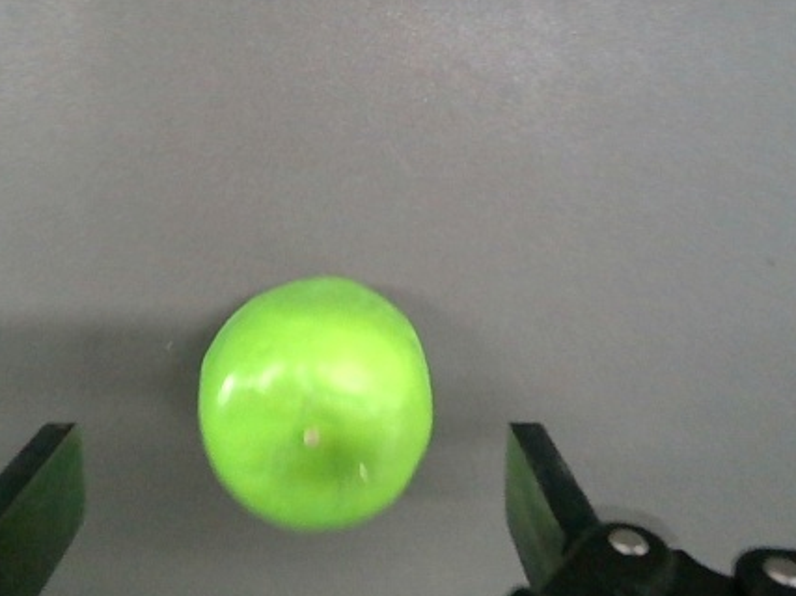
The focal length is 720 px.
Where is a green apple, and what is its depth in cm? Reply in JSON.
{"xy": [315, 406], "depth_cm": 19.9}
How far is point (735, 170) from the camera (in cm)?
27.5
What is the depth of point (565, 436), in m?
0.275
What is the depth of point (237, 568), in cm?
27.4
